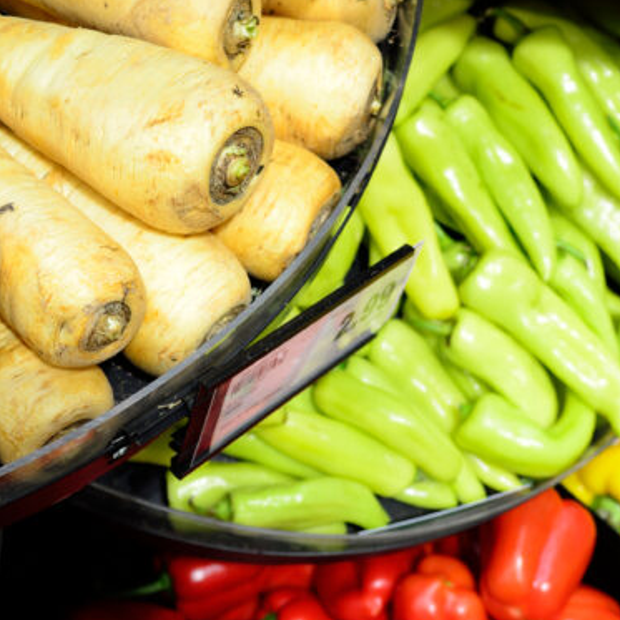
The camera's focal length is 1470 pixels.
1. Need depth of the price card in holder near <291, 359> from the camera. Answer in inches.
29.4 inches
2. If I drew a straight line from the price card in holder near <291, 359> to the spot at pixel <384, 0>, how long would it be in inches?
8.1 inches
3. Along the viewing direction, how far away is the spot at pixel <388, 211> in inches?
41.8 inches
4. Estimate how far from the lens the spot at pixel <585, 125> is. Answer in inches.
44.1 inches
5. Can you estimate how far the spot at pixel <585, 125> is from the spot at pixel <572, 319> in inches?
5.9 inches
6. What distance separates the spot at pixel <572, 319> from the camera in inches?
43.5 inches
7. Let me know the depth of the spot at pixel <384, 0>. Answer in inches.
31.3 inches
